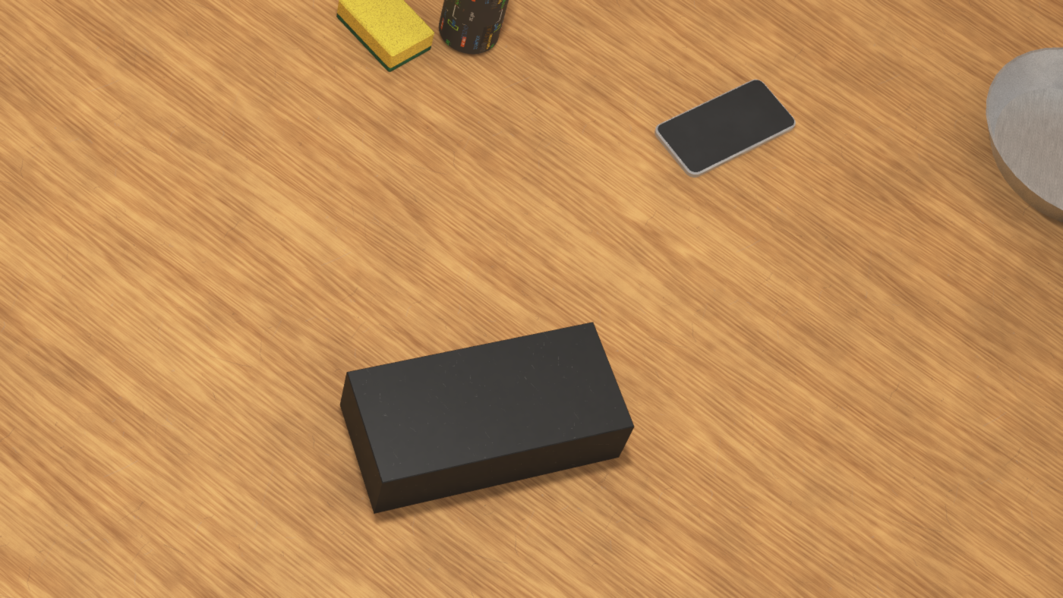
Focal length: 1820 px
the phone at (724, 127) observed depth: 1.96 meters
viewer distance to the box at (484, 416): 1.66 meters
the spot at pixel (1042, 60) distance to camera: 2.06 meters
the spot at pixel (127, 210) depth: 1.78 meters
